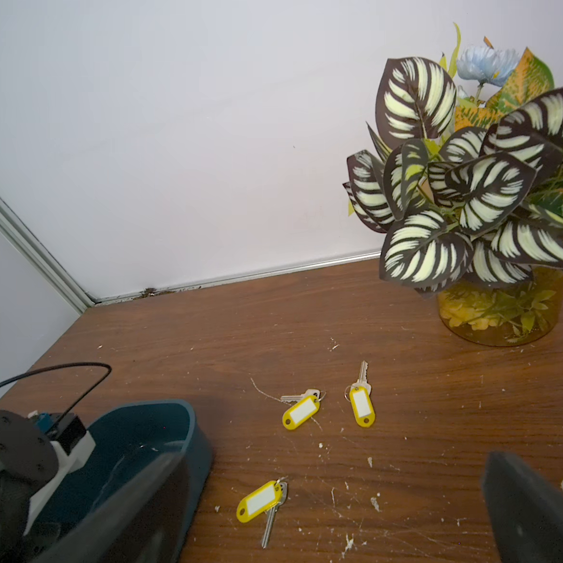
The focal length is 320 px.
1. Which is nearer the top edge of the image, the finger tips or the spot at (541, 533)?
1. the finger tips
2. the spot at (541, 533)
1.
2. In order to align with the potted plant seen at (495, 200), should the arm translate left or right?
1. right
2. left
1.
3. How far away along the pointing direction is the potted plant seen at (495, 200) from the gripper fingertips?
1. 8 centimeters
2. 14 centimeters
2.
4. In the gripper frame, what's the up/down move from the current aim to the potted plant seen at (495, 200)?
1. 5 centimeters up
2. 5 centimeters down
1.
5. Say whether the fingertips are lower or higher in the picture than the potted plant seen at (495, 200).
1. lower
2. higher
1.
